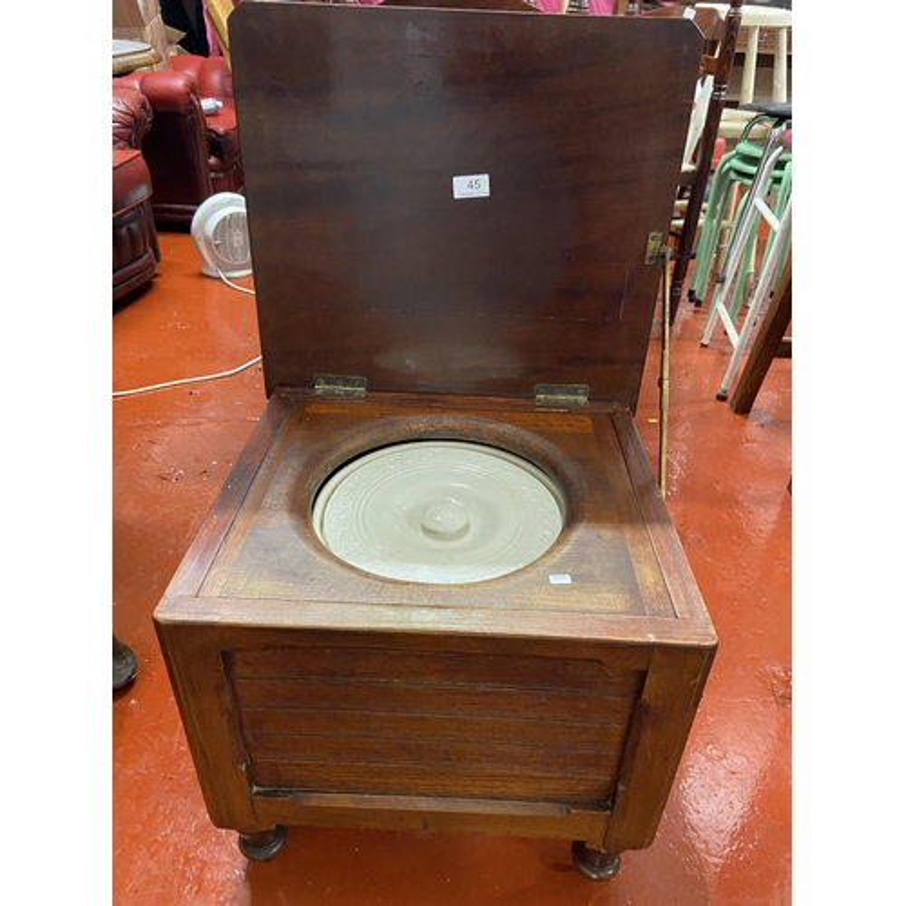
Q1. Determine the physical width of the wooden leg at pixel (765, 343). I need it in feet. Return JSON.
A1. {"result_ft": 0.1}

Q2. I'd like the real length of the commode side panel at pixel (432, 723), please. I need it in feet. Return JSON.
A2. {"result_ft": 1.0}

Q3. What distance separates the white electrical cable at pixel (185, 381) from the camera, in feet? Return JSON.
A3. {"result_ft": 4.9}

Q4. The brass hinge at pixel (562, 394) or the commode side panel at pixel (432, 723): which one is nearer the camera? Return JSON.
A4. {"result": "commode side panel"}

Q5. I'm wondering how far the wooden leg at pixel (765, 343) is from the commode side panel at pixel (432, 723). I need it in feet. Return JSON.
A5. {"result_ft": 2.7}

